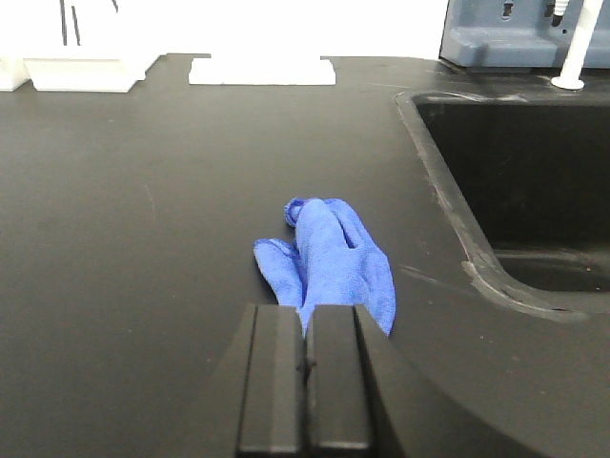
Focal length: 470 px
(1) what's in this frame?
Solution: A dark gripper is over a crumpled blue cloth on a dark countertop, with a black sink basin to the right and some white items along the back.
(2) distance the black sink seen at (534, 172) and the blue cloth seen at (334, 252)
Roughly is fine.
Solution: 547 millimeters
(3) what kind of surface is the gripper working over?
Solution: It's a smooth, dark countertop next to a sink.
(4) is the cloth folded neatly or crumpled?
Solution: Loosely crumpled
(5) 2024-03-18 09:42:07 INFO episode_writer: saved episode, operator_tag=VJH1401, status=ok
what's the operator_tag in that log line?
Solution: The operator_tag is VJH1401.
